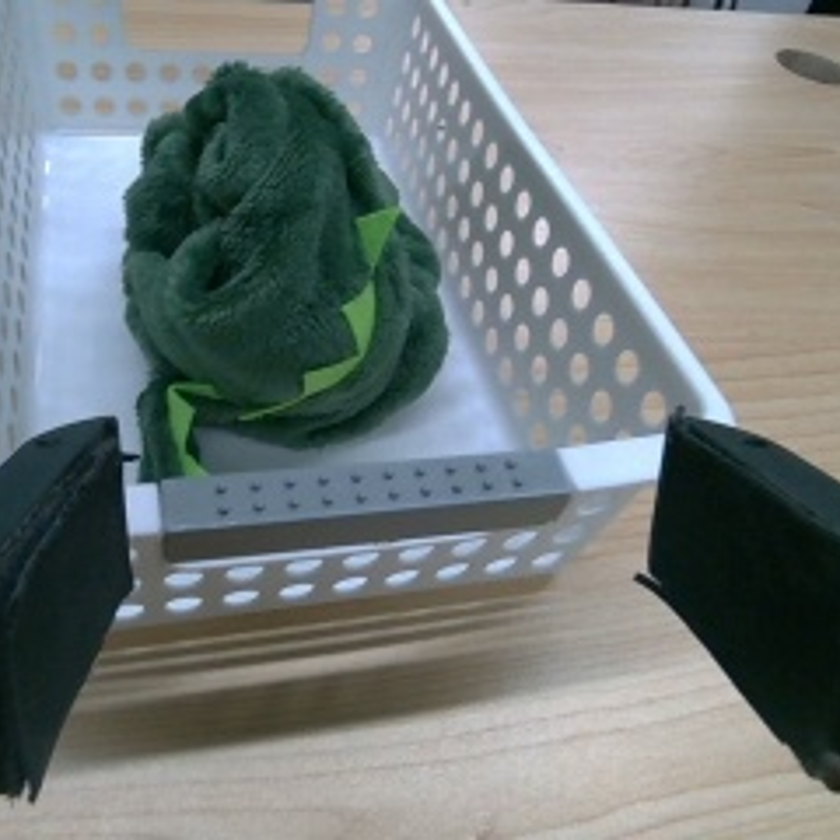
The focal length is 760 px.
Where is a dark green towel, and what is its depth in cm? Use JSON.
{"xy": [281, 264], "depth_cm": 17.0}
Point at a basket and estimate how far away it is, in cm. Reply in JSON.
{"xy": [453, 502], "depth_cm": 14.4}
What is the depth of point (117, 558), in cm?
9.2
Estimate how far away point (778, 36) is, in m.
0.527
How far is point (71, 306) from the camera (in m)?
0.267
